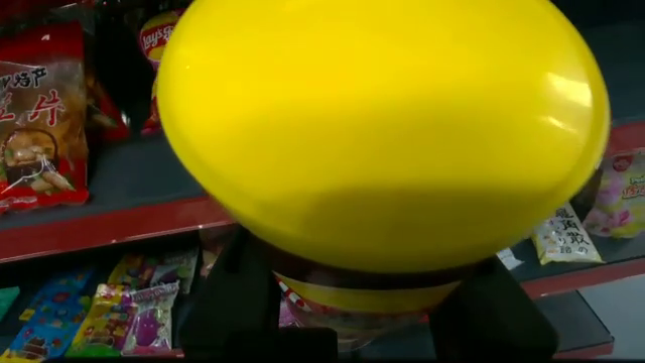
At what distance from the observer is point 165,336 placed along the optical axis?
0.673m

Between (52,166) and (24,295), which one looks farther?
(24,295)

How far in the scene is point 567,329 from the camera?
1.010 meters

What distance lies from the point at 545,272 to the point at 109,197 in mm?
840

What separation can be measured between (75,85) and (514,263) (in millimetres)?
888

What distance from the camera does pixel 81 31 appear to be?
18.45 inches

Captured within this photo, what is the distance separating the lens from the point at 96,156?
19.08 inches

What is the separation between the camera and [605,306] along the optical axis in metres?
1.154

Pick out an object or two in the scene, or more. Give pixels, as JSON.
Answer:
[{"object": "yellow lid", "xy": [383, 131]}]

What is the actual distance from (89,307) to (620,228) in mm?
1270

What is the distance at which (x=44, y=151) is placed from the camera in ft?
1.330

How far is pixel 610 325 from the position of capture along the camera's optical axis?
1107mm

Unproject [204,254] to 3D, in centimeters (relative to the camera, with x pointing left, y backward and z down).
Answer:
(30.8, -81.9, 16.1)

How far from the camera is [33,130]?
1.353ft

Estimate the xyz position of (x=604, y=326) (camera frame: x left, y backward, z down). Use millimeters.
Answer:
(-868, -1012, 419)

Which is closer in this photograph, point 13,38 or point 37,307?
point 13,38

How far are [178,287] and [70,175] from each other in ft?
1.375
